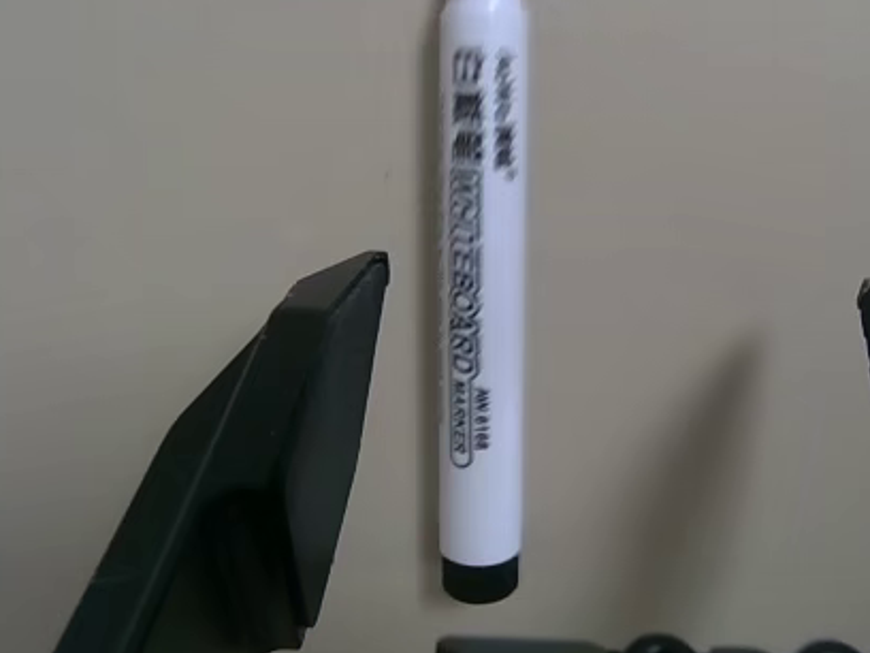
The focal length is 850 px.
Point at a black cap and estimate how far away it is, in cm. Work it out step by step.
Pixel: (480, 581)
Edge pixels: (445, 582), (517, 578)
Span in the image = sqrt((517 - 445)^2 + (582 - 578)^2) = 72 px
Real span ≈ 1.4 cm
Depth = focal length * real span / span in the image = 850 * 1.4 / 72 = 16.5 cm
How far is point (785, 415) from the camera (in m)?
0.162
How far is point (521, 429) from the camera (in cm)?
15.6
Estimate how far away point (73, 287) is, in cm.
14.4
